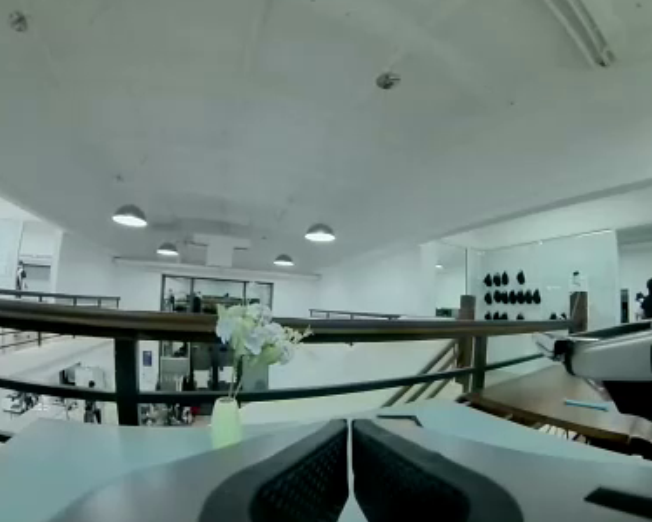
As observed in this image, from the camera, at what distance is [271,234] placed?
5.96 meters

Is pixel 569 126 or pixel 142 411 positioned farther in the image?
pixel 569 126

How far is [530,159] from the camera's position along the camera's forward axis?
2.30 metres

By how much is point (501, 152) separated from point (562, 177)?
825mm

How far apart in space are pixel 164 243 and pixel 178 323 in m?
5.44

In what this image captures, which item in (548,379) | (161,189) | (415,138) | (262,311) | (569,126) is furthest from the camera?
(161,189)

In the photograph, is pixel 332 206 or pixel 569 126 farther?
pixel 332 206

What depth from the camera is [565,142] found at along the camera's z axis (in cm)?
192.5

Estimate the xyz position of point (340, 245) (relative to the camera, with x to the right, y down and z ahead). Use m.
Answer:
(0.323, -0.350, 5.788)

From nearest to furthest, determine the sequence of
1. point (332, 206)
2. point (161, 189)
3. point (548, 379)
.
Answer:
point (548, 379) → point (161, 189) → point (332, 206)

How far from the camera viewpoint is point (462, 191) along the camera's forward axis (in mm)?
3114

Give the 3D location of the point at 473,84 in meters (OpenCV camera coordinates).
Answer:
(1.567, -1.996, 2.415)

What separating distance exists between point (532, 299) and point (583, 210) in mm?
1675

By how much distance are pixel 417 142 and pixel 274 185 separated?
2338 mm

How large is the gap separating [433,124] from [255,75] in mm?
2197

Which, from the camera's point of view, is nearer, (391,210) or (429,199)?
(429,199)

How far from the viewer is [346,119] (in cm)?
310.0

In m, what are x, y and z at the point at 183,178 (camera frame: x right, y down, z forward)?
(-2.231, -1.322, 3.890)

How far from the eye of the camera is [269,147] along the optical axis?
11.627 feet

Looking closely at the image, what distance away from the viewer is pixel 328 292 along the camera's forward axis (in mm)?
6118

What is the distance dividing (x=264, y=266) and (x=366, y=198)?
3071 mm

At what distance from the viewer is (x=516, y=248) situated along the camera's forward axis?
13.325 ft

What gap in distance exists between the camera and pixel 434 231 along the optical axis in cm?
346.8
